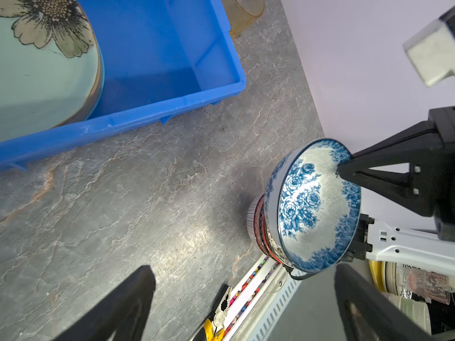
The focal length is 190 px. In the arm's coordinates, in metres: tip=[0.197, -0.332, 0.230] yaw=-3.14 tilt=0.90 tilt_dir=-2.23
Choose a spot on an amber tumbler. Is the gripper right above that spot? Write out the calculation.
Amber tumbler: pixel (244, 14)
Where the gripper would land: (140, 234)
Gap right in the image ≈ 0.100 m
Gap up in the image ≈ 0.314 m
Image right, in the arm's axes = (cos(yaw), sin(yaw)) = (cos(-3.14), sin(-3.14)) = (-1.000, -0.002)
Image up, in the arm's axes = (-sin(yaw), cos(yaw)) = (0.002, -1.000)
Move = gap right × image right + gap up × image up = 0.100 × (-1.000, -0.002) + 0.314 × (0.002, -1.000) = (-0.099, -0.314) m
Target = tip + move = (0.197, -0.332) + (-0.099, -0.314) = (0.098, -0.646) m
Length of the move = √((-0.099)² + (-0.314)²) = 0.329 m
Lined up (within 0.02 m)? 0.329 ≥ 0.02, so no
